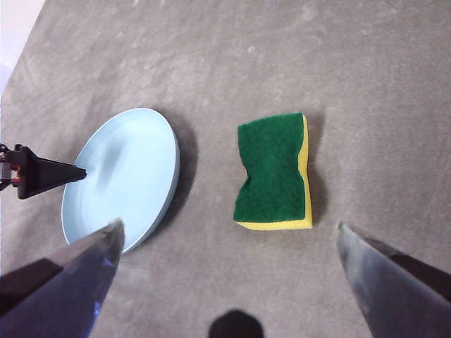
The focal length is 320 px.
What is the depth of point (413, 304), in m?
0.09
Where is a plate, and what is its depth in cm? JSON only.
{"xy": [130, 158], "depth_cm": 42.2}
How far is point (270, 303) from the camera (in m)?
0.27
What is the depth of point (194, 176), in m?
0.36
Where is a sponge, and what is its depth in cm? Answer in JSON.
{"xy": [273, 200], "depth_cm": 26.4}
